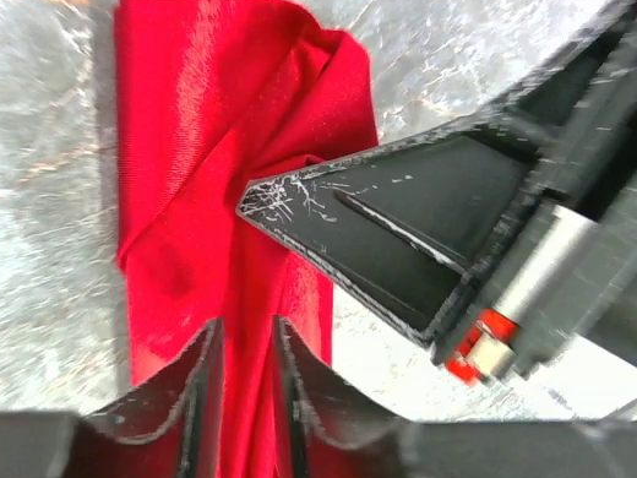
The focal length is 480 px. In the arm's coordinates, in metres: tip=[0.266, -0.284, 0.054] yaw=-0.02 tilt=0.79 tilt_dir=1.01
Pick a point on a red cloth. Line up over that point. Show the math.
Red cloth: at (238, 91)
Spot straight below the gripper: (202, 300)
Offset right in the image ≈ 0.014 m
Offset up in the image ≈ 0.075 m
Image right, in the arm's axes = (cos(yaw), sin(yaw)) = (cos(-0.02), sin(-0.02)) = (1.000, -0.020)
Image up, in the arm's axes = (-sin(yaw), cos(yaw)) = (0.020, 1.000)
Move = offset right × image right + offset up × image up = 0.014 × (1.000, -0.020) + 0.075 × (0.020, 1.000) = (0.015, 0.075) m
Goal = tip + move = (0.266, -0.284) + (0.015, 0.075) = (0.281, -0.209) m
Distance to move = √(0.015² + 0.075²) = 0.076 m
Lined up before the move (within 0.02 m)? 0.076 ≥ 0.02, so no
